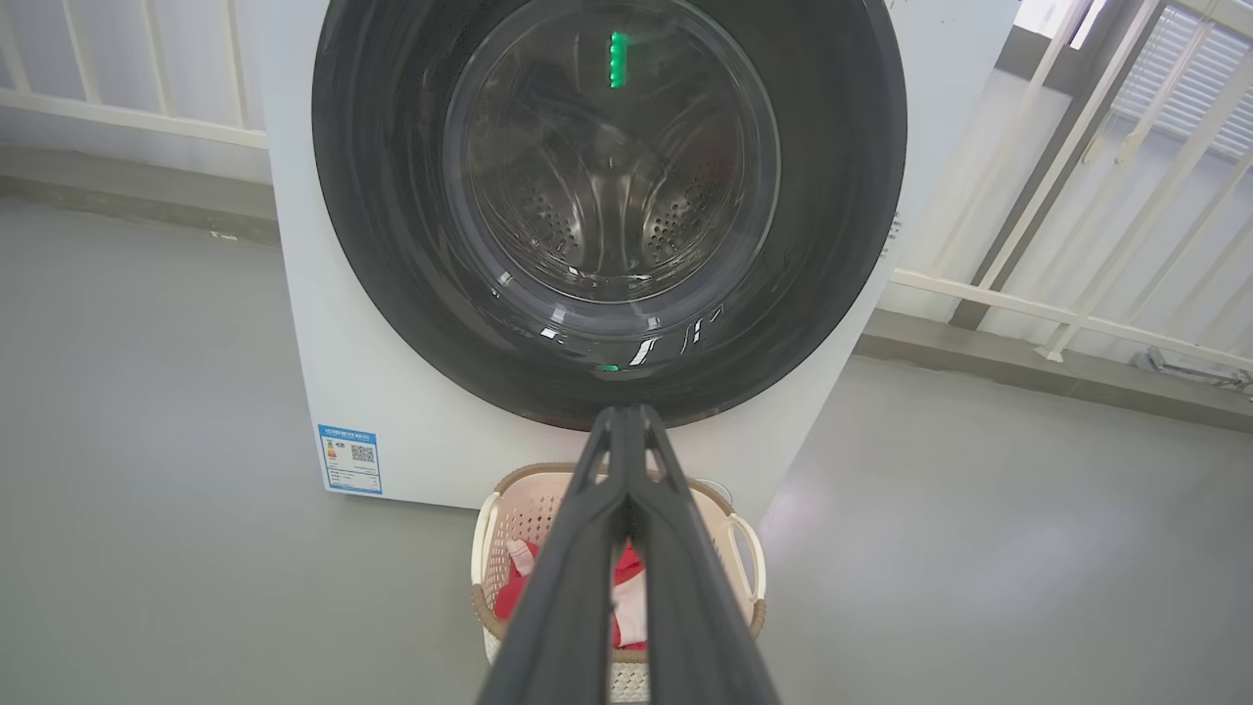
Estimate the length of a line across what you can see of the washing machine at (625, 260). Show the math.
Physical span ~ 57.2 cm
Edge pixels: (285, 260), (893, 260)
Span in pixels = 893 - 285 = 608 px
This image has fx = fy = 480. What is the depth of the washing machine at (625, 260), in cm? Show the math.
Depth = focal length * physical span / span in pixels = 480 * 57.2 / 608 = 45.2 cm
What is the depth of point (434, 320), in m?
0.438
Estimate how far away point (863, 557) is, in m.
0.692
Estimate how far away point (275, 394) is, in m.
0.747
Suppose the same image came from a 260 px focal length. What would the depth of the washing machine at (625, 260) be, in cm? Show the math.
Depth = focal length * physical span / span in pixels = 260 * 57.2 / 608 = 24.5 cm
